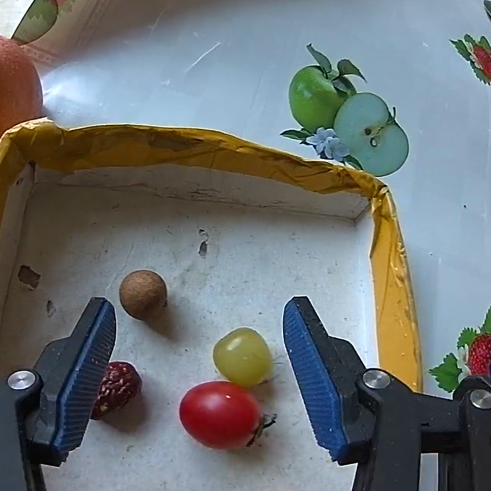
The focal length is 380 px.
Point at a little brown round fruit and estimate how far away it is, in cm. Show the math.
Pixel: (144, 293)
Opposite edges: (131, 317), (155, 272)
Span in pixels = sqrt((155 - 131)**2 + (317 - 272)**2) = 51 px
Physical span ~ 2.2 cm
Distance from the camera = focal length * physical span / span in pixels = 380 * 2.2 / 51 = 16.4 cm
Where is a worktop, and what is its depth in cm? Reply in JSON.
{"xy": [464, 173], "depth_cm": 23.2}
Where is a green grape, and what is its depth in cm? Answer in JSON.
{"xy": [242, 356], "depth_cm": 14.8}
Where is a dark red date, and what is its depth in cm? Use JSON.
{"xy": [117, 381], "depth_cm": 14.0}
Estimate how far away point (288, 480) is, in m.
0.14
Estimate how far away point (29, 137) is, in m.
0.15
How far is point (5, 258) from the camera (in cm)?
15.6
